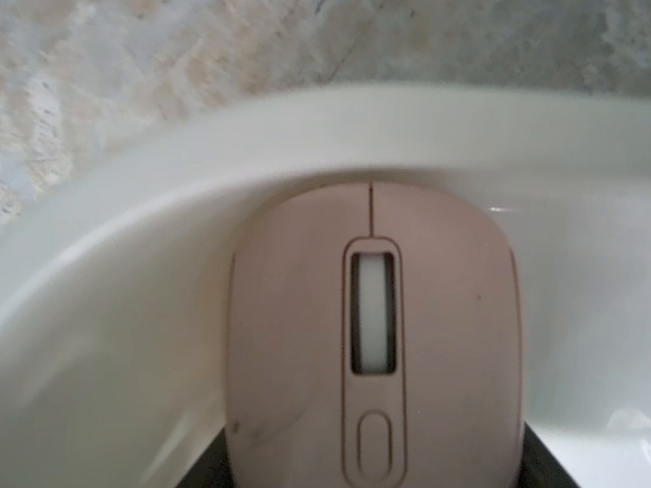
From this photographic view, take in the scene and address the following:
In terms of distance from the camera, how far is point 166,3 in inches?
3.60

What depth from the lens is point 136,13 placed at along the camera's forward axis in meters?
0.093

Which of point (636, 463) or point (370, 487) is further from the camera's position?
point (636, 463)

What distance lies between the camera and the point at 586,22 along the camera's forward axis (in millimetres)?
82

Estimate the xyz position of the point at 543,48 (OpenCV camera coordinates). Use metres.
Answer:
(0.050, -0.042, 0.084)

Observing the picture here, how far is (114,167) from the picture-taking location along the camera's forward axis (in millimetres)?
102

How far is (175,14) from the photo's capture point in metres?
0.092

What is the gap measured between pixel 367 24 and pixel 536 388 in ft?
0.306

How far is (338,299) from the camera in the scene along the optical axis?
7.8 centimetres

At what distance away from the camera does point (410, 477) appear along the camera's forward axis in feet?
0.250

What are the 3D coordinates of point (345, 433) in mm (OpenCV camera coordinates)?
(4, 32, 77)

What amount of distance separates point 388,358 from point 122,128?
7.9 centimetres

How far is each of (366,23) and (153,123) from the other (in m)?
0.055

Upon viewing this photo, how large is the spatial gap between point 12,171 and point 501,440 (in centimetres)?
12.4

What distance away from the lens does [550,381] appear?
0.327 ft

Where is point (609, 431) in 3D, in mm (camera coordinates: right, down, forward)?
(73, 44, 99)

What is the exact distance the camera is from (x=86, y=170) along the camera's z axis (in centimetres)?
10.4

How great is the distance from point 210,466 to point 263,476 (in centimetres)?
1.1

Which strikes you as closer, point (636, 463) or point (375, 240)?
point (375, 240)
